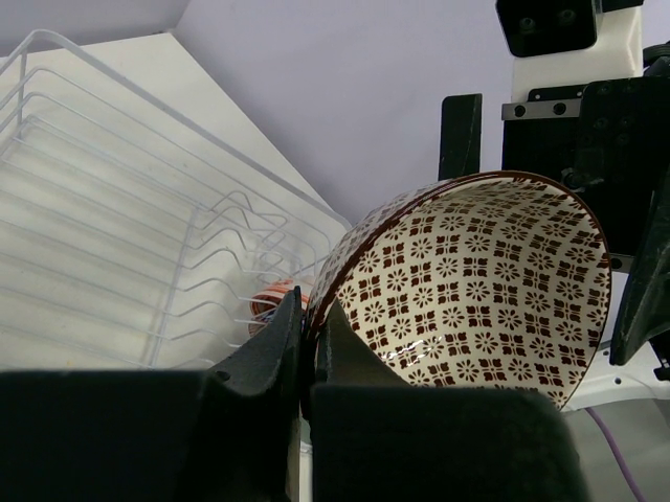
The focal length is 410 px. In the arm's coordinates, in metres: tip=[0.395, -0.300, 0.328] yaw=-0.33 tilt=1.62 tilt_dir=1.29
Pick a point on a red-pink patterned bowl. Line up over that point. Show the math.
Red-pink patterned bowl: pixel (473, 281)
Spot straight below the gripper: (69, 474)
Offset right in the image ≈ 0.064 m
Offset up in the image ≈ 0.026 m
Image right, in the arm's axes = (cos(yaw), sin(yaw)) = (cos(-0.33), sin(-0.33)) = (0.946, -0.324)
Image up, in the arm's axes = (-sin(yaw), cos(yaw)) = (0.324, 0.946)
Move = offset right × image right + offset up × image up = 0.064 × (0.946, -0.324) + 0.026 × (0.324, 0.946) = (0.069, 0.004) m
Target = tip + move = (0.395, -0.300) + (0.069, 0.004) = (0.464, -0.296) m
Length of the move = √(0.069² + 0.004²) = 0.069 m
Lined up before the move (within 0.02 m)? 0.069 ≥ 0.02, so no
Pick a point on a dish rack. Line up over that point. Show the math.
Dish rack: pixel (144, 230)
Spot straight below the gripper: (69, 474)
Offset right in the image ≈ -0.028 m (measured in the arm's xy plane; from this camera angle, the point appears right of the landing spot)
Offset up in the image ≈ 0.252 m
Image right, in the arm's axes = (cos(yaw), sin(yaw)) = (cos(-0.33), sin(-0.33)) = (0.946, -0.324)
Image up, in the arm's axes = (-sin(yaw), cos(yaw)) = (0.324, 0.946)
Move = offset right × image right + offset up × image up = -0.028 × (0.946, -0.324) + 0.252 × (0.324, 0.946) = (0.055, 0.247) m
Target = tip + move = (0.395, -0.300) + (0.055, 0.247) = (0.450, -0.053) m
Length of the move = √(0.055² + 0.247²) = 0.253 m
Lined up before the move (within 0.02 m)? 0.253 ≥ 0.02, so no
